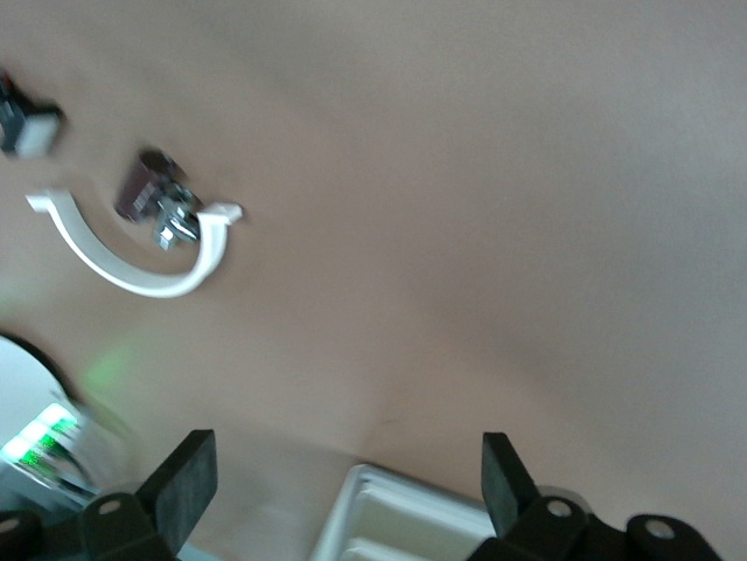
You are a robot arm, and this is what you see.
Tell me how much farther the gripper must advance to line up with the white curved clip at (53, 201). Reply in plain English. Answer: Counting only the direction the gripper points, the white curved clip at (53, 201) is ahead of the jaw tips by 24.7 centimetres.
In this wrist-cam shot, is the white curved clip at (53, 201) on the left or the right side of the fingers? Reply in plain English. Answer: Horizontally, the white curved clip at (53, 201) is offset from the gripper to the left.
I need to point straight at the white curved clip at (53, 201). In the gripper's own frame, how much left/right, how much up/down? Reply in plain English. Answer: To center the white curved clip at (53, 201) on the tool axis, the gripper moves 28.0 centimetres left and 11.6 centimetres up.
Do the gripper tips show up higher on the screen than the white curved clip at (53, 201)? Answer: No.
